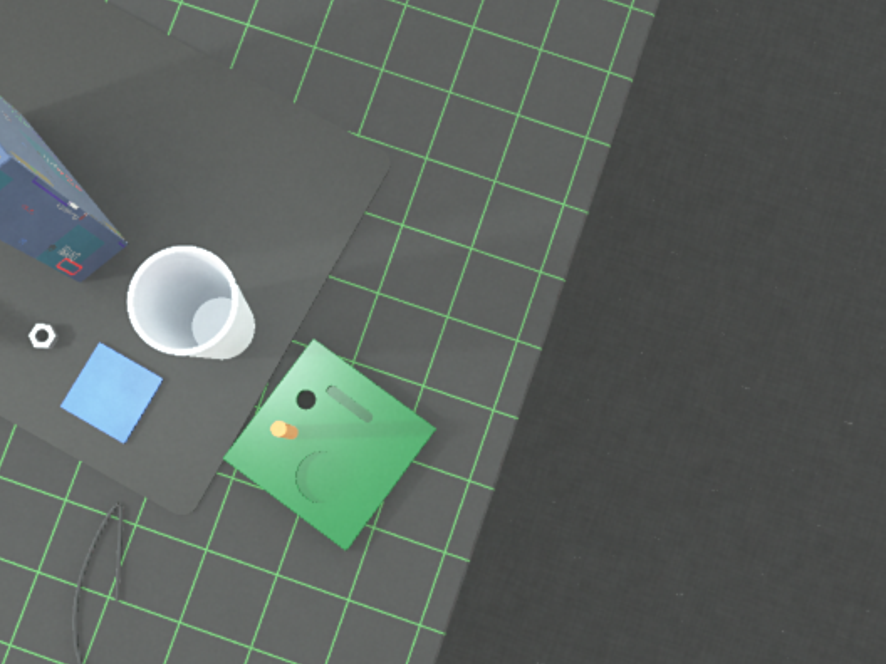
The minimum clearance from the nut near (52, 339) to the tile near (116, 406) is 2.8 cm.
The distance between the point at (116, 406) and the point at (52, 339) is 6.6 cm.
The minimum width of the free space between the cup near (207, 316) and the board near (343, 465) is 3.5 cm.
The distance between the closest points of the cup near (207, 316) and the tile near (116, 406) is 3.2 cm.
